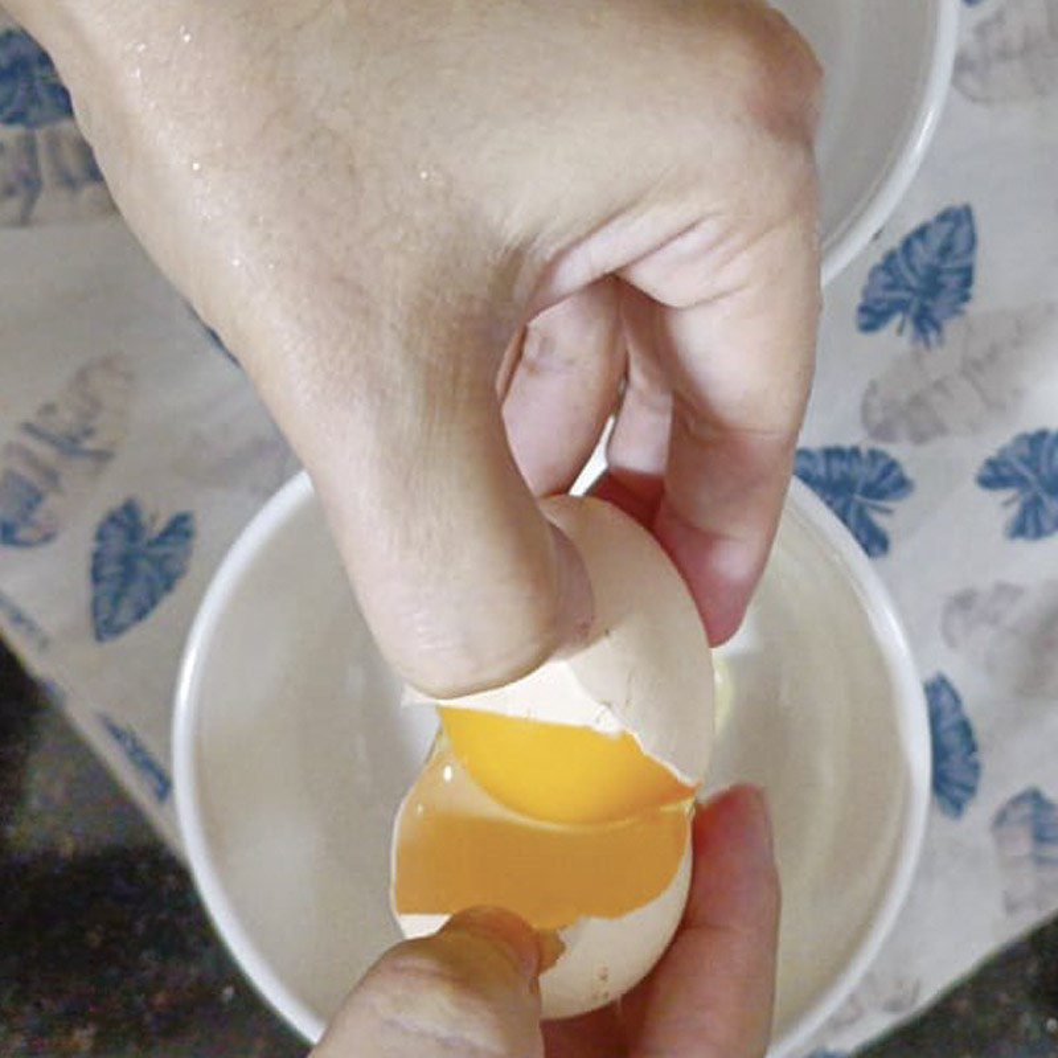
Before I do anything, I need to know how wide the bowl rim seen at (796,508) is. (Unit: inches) About 5.1 inches.
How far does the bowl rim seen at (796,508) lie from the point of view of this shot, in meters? 0.378 meters from the camera.
